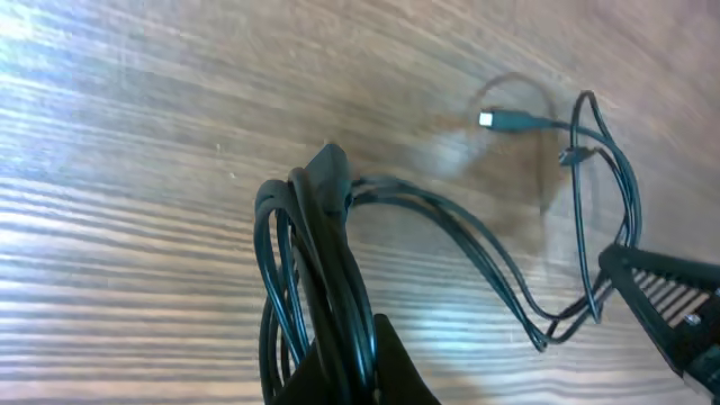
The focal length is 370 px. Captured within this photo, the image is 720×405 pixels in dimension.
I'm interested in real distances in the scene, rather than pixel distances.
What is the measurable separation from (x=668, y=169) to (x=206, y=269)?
0.384 meters

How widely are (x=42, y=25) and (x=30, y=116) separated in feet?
0.113

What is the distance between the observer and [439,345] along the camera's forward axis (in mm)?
265

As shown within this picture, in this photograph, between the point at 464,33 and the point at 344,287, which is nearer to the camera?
the point at 344,287

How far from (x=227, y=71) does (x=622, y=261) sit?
0.261 meters

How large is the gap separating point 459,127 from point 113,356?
0.730 ft

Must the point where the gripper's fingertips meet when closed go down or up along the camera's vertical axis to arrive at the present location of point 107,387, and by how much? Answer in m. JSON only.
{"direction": "down", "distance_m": 0.058}

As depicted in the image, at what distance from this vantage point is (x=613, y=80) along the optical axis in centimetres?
26.5

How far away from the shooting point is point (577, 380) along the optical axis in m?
0.355

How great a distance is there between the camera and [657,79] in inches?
11.17

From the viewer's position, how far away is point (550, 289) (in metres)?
0.299

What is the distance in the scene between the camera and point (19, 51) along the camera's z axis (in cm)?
13.5

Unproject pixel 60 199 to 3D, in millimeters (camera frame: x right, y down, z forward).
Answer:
(-126, -2, 152)

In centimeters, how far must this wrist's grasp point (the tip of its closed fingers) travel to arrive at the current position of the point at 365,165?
12.1

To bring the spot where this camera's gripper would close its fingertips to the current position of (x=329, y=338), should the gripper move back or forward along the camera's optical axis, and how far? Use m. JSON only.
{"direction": "back", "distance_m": 0.025}

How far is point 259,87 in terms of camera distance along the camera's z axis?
0.562 feet

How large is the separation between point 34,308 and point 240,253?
89 mm

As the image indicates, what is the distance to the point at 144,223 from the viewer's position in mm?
167

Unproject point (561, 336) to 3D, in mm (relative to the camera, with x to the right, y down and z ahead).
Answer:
(178, 118, 321)

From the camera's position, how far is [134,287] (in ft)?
0.566

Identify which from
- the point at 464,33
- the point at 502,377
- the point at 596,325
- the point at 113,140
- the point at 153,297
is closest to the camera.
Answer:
the point at 113,140

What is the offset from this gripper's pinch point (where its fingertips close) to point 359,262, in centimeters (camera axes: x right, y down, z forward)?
(0.0, 0.2, 12.3)

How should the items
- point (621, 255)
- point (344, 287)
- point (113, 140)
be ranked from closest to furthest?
point (344, 287), point (113, 140), point (621, 255)

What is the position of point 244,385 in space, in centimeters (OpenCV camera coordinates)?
(-6.7, 10.5, 21.0)

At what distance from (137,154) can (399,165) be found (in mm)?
132

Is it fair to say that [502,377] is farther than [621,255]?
Yes

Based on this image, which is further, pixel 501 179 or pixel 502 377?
pixel 502 377
